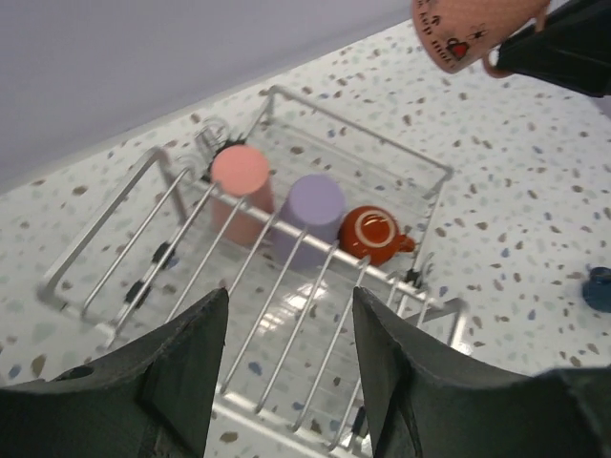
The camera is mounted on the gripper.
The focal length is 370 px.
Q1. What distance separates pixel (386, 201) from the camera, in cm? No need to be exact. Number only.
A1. 61

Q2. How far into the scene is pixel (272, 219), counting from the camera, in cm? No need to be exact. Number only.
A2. 34

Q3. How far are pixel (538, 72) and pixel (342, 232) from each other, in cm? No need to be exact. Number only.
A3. 27

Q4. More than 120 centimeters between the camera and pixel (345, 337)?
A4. nope

